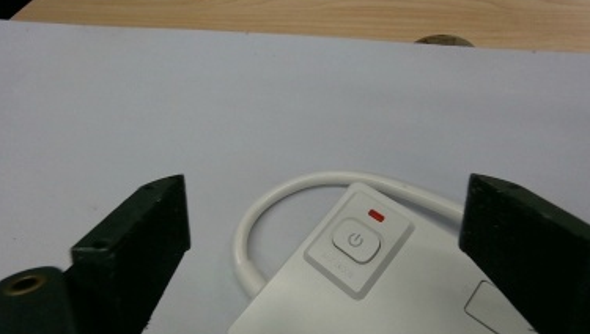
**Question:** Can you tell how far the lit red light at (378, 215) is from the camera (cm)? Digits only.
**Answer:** 14.2

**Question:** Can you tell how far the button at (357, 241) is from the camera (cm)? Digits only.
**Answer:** 13.7

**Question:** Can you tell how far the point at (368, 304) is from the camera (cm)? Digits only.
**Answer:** 12.4

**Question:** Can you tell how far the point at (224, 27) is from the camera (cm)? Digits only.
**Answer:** 33.3

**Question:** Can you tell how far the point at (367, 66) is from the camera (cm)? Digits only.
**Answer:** 23.1

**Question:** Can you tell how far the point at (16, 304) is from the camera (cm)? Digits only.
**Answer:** 5.3

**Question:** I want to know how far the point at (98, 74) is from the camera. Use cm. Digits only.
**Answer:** 29.8

